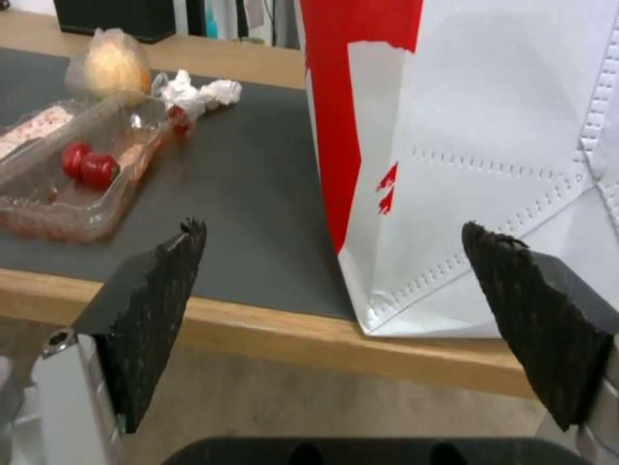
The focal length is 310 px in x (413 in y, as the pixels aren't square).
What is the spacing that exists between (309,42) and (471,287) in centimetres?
15.3

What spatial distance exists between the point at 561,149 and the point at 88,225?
30.5 centimetres

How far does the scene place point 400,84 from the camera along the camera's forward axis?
152 mm

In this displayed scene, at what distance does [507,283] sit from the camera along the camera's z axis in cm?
9.9

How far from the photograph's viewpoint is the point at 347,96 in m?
0.178

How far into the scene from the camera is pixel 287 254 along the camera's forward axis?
0.854 feet

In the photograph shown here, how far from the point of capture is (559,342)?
3.18 inches

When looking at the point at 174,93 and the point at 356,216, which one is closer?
the point at 356,216

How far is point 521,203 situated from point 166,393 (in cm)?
105.5

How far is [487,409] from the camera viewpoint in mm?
1054

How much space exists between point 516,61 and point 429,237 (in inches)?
3.03

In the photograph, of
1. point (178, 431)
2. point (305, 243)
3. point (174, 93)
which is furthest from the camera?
point (178, 431)

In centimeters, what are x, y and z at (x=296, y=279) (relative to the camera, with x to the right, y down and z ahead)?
(-1.1, 2.7, 24.3)

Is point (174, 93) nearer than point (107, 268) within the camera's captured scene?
No

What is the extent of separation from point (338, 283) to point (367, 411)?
0.867m

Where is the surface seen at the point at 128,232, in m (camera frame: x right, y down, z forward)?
(-0.148, 0.000, 0.255)

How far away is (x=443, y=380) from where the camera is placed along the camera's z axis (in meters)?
0.222

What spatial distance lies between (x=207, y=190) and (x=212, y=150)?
2.60 inches

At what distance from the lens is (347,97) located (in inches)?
7.03

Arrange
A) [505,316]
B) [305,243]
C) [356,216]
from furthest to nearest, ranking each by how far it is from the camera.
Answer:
[305,243], [356,216], [505,316]

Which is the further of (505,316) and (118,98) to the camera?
(118,98)

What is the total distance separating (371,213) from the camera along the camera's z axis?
0.608 ft

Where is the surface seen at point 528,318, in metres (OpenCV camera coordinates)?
(0.064, 0.019, 0.091)
